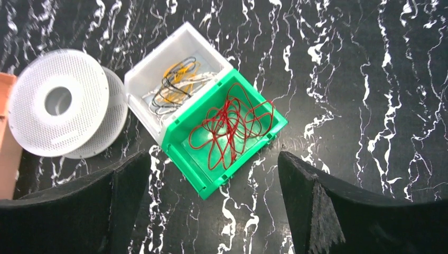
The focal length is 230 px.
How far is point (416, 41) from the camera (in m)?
0.411
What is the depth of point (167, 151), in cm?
39.2
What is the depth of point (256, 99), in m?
0.348
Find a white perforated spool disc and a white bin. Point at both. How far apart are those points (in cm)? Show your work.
White perforated spool disc: pixel (63, 76), depth: about 41.4 cm
White bin: pixel (185, 44), depth: about 41.5 cm
Difference in the image plane: about 23.1 cm
Depth difference = 41.5 - 41.4 = 0.1 cm
Straight-line distance = sqrt(difference in the image plane^2 + depth difference^2) = sqrt(23.1^2 + 0.1^2) = 23.1 cm
